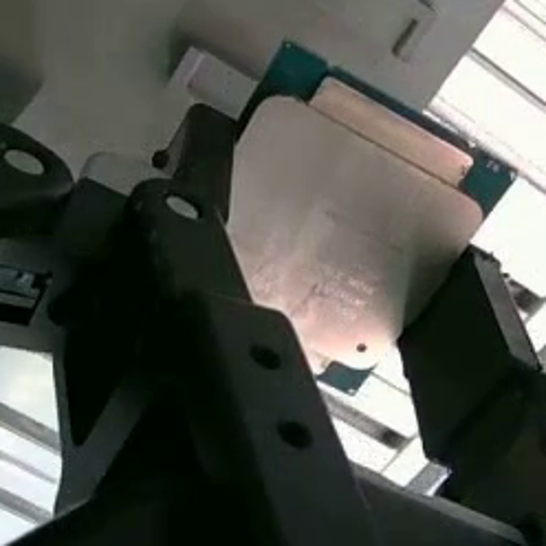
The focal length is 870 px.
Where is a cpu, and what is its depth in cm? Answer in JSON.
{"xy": [353, 260], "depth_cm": 14.5}
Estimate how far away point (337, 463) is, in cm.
7.7
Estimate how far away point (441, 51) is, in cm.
27.2
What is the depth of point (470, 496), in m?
0.115
